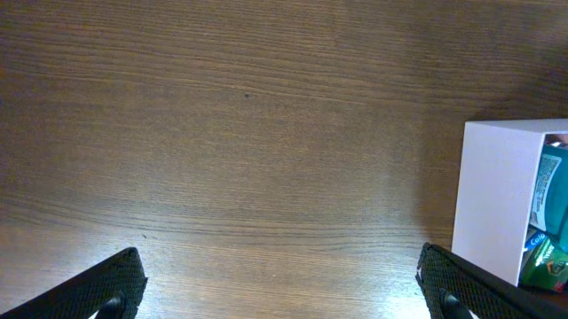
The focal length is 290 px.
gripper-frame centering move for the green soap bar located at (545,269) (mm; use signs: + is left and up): (-273, -163)
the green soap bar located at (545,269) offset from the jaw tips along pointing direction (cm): 14.8
